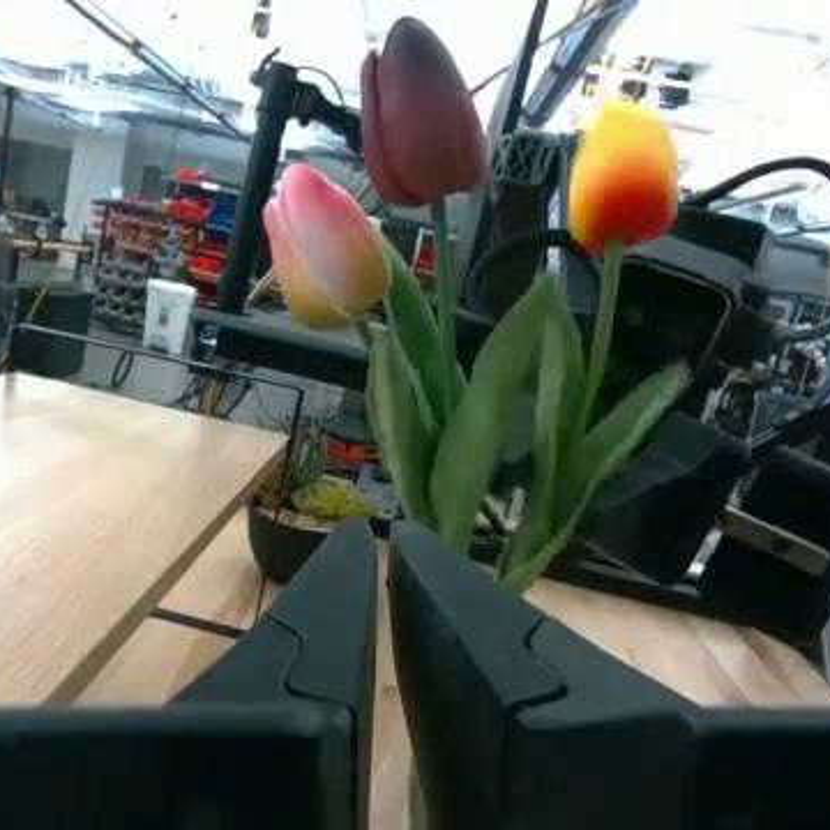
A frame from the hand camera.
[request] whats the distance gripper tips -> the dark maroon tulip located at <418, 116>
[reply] 11.8 centimeters
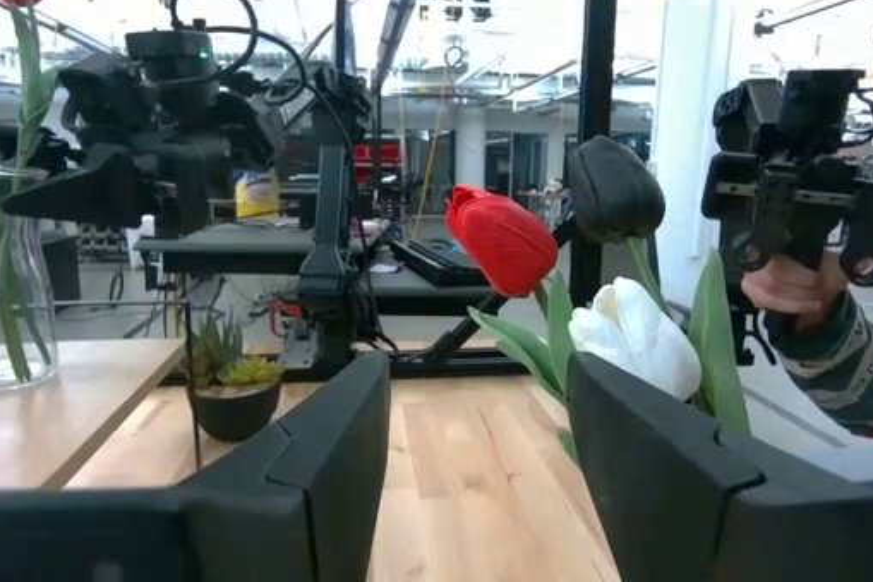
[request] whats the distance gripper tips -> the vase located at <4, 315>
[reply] 38.2 centimeters
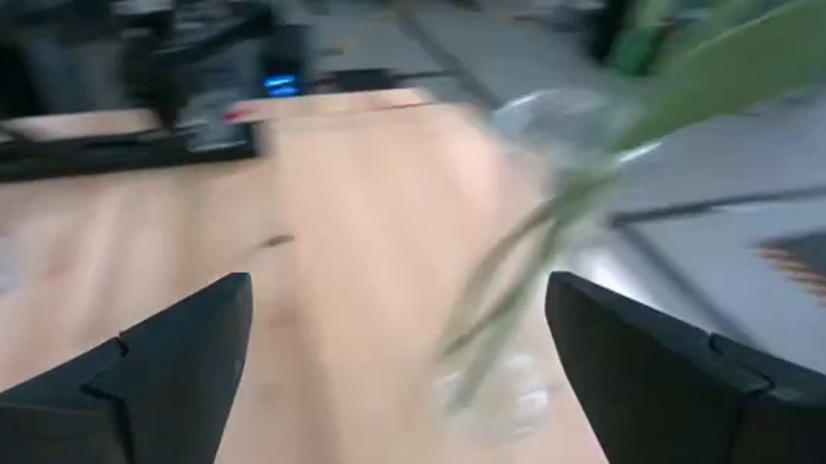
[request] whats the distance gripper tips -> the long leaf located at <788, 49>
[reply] 9.5 centimeters
